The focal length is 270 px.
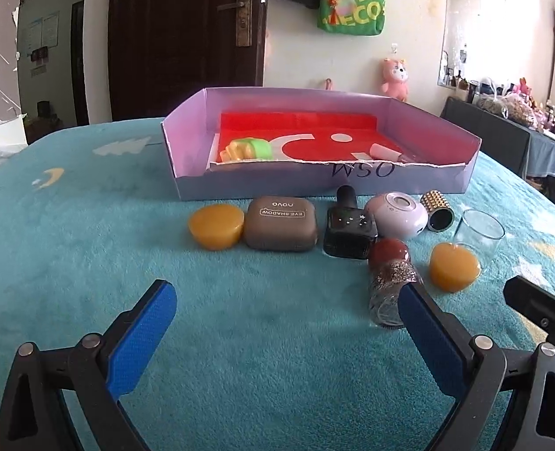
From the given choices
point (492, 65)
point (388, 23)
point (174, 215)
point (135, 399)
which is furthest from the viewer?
point (492, 65)

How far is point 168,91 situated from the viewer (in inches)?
39.21

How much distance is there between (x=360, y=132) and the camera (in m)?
0.40

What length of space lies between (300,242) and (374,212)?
0.06 meters

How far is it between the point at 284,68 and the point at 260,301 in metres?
1.29

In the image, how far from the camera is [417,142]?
0.34m

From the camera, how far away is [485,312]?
126mm

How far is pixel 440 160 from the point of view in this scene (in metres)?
0.29

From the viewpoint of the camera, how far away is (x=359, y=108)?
394 mm

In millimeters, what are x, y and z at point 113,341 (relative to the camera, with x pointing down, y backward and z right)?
(36, -66, -50)

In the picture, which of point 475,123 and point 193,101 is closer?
point 193,101

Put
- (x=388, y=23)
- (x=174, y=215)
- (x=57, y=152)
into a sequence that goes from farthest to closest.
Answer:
(x=388, y=23), (x=57, y=152), (x=174, y=215)

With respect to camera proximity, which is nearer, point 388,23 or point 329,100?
point 329,100

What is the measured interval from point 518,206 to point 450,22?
1.52 m

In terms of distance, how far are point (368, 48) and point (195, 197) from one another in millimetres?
1342

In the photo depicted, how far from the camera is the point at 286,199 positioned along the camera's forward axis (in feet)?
0.64

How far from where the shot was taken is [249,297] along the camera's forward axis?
0.14m

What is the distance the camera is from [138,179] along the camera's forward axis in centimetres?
25.1

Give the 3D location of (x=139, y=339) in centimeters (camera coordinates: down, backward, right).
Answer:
(3.9, -7.7, -4.6)

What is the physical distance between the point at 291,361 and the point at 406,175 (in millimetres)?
189

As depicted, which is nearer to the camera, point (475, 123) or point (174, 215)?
point (174, 215)

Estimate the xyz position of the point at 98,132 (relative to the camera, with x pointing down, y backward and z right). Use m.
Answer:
(-0.165, -0.402, -0.336)

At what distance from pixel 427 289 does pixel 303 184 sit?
12.5 cm
